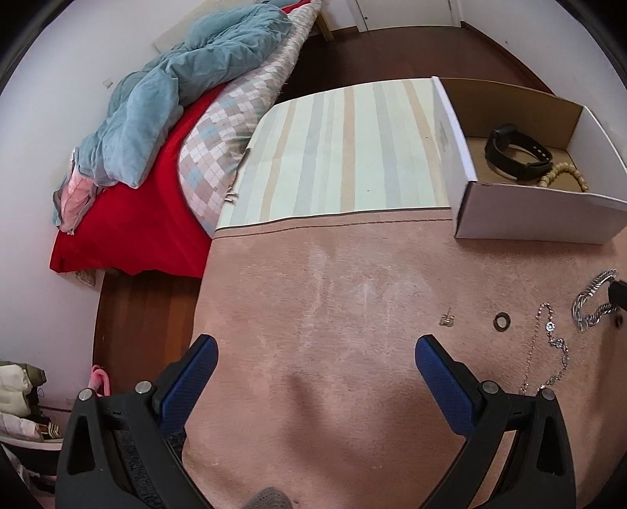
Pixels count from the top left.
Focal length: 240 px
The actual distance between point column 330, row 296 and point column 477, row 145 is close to 8.0 inches.
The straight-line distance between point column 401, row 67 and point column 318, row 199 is 52.3 inches.
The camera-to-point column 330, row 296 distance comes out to 7.3 inches.
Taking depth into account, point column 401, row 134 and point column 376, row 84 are 4.9 inches apart.
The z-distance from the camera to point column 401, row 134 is 8.4 inches.
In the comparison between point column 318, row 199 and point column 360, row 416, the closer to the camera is point column 360, row 416.
